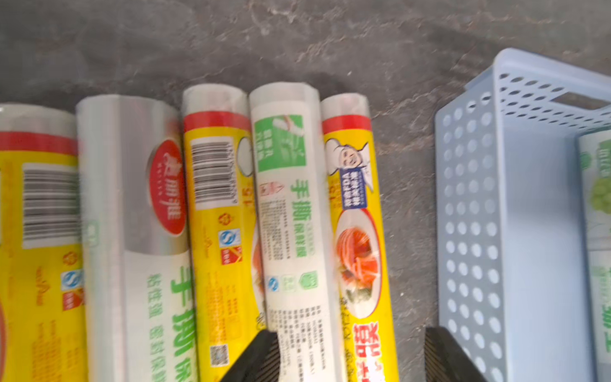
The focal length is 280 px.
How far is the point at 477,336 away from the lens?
186 mm

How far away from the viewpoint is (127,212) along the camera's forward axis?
0.530ft

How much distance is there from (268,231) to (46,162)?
4.61 inches

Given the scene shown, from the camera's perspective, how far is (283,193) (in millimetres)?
177

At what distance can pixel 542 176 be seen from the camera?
0.889ft

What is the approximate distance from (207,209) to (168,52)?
0.119m

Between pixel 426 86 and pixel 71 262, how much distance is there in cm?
28.6

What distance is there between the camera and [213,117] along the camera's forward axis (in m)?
0.182

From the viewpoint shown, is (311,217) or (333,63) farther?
(333,63)

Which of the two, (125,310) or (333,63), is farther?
(333,63)

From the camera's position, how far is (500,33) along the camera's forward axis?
0.284 m

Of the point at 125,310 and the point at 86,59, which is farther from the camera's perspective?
the point at 86,59

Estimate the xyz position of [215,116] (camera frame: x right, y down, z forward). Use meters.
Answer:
(-0.053, -0.043, 0.182)

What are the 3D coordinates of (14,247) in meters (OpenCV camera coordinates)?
(-0.137, 0.025, 0.157)

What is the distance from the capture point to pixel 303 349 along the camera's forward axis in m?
0.170

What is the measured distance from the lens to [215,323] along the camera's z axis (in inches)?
6.73

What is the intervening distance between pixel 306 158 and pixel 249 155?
0.038 metres

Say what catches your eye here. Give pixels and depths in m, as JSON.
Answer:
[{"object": "basket", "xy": [469, 205], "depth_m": 0.200}]
